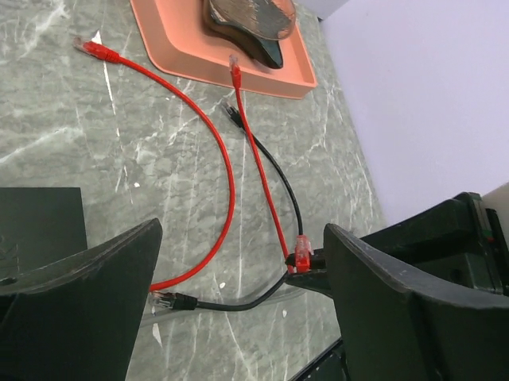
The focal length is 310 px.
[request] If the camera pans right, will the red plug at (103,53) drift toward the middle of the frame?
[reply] No
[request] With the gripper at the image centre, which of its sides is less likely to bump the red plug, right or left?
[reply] Right
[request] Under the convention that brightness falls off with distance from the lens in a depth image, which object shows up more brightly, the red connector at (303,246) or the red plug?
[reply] The red connector
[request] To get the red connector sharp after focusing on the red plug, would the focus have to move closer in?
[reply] Yes
